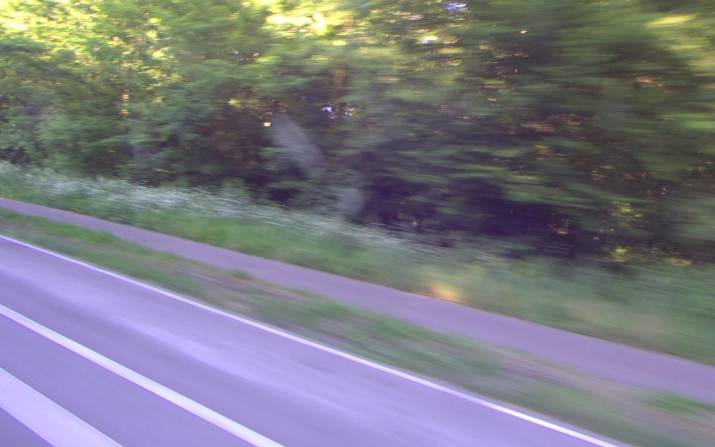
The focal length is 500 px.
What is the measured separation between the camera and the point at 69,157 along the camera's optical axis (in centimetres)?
1974

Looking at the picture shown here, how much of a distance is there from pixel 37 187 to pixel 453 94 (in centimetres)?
1600

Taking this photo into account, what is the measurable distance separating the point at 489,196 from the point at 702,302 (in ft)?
15.2

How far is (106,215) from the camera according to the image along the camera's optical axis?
50.9 ft

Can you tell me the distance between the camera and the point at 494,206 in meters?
11.4

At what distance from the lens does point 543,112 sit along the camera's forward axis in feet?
29.3

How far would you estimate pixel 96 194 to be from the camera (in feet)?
54.8

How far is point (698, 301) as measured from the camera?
7359 millimetres

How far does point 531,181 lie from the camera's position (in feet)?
29.2

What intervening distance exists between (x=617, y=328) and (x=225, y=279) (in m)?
6.40

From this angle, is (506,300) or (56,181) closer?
(506,300)

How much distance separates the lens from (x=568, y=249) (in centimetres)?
1118

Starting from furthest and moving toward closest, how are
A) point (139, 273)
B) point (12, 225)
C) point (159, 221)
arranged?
point (159, 221)
point (12, 225)
point (139, 273)

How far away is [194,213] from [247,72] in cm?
456

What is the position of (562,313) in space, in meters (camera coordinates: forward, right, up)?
(7.82, 3.29, -1.38)

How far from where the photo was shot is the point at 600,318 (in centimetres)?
762

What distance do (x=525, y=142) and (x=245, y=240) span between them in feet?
22.1

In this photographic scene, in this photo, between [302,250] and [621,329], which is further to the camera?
[302,250]

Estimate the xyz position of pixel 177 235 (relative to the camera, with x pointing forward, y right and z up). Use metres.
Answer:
(13.57, -4.60, -0.29)

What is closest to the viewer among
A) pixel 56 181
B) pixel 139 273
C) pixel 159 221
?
pixel 139 273

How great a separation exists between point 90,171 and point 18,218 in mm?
7276

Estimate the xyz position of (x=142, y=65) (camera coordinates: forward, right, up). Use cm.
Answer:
(1821, -741, 531)
